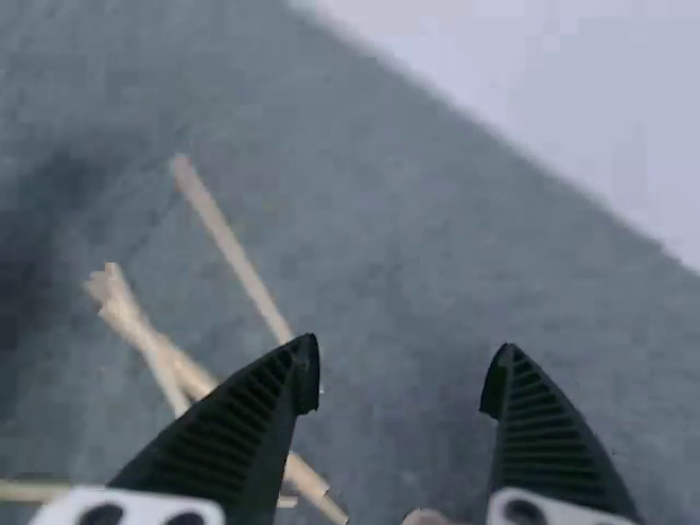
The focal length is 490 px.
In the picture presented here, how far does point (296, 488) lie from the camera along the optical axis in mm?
297

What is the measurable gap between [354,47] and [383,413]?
343 millimetres

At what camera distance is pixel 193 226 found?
0.346m

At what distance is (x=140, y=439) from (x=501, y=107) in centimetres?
39.6

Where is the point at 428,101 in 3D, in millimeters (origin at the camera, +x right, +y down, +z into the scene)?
(65, -156, 476)

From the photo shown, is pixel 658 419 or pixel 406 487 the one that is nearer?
pixel 406 487

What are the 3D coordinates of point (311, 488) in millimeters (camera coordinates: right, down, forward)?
(-30, 136, 299)

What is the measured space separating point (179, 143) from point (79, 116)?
7.0 centimetres

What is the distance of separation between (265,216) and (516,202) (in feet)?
0.754

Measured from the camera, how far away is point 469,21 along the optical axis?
0.413m

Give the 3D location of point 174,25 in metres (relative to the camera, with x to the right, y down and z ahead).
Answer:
(-0.159, -0.202, 0.422)

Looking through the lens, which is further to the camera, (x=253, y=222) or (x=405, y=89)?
(x=405, y=89)

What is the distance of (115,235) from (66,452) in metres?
0.134

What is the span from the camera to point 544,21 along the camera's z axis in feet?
1.259

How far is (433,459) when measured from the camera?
32.9cm

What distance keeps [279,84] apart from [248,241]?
0.159 metres

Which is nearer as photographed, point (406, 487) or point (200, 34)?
point (406, 487)

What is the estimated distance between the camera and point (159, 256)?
12.99 inches

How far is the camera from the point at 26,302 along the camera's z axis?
0.967 ft

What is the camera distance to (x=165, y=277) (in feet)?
1.066

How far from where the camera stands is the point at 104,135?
14.00 inches
